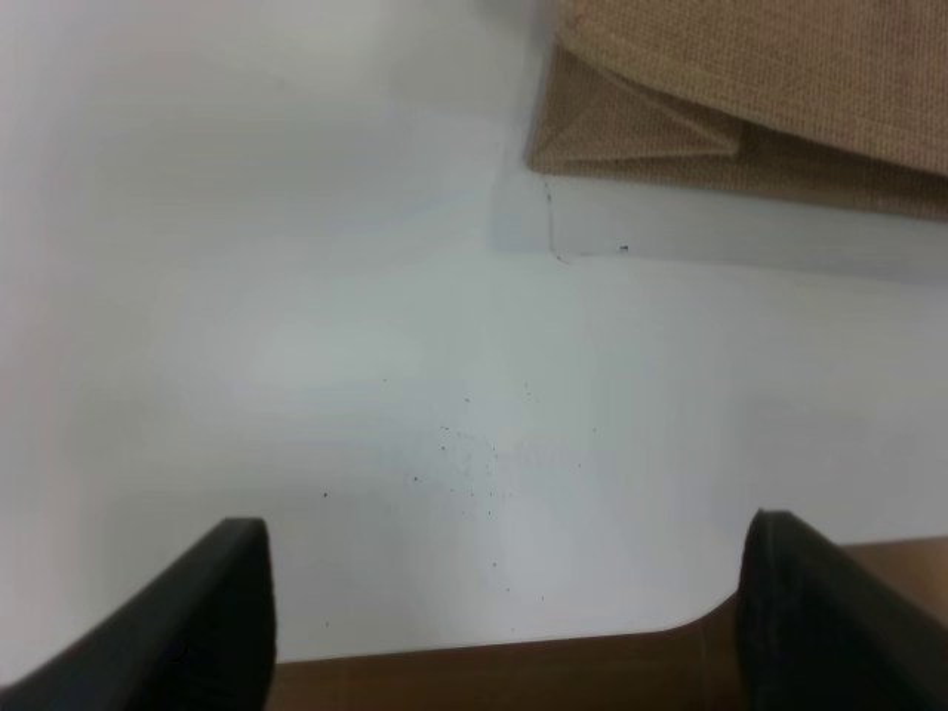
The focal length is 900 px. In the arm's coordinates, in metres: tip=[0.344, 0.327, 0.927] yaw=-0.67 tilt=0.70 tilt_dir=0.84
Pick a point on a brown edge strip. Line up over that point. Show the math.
Brown edge strip: pixel (489, 673)
Spot straight below the gripper: (464, 616)
Gap right in the image ≈ 0.009 m
Gap up in the image ≈ -0.019 m
Image right, in the arm's axes = (cos(yaw), sin(yaw)) = (cos(-0.67), sin(-0.67)) = (0.784, -0.621)
Image up, in the arm's axes = (-sin(yaw), cos(yaw)) = (0.621, 0.784)
Move = gap right × image right + gap up × image up = 0.009 × (0.784, -0.621) + (-0.019) × (0.621, 0.784) = (-0.005, -0.020) m
New position = tip + move = (0.344, 0.327) + (-0.005, -0.020) = (0.339, 0.307) m
Length of the move = √((-0.005)² + (-0.020)²) = 0.021 m
Lined up to begin with (within 0.02 m)? 0.021 ≥ 0.02, so no
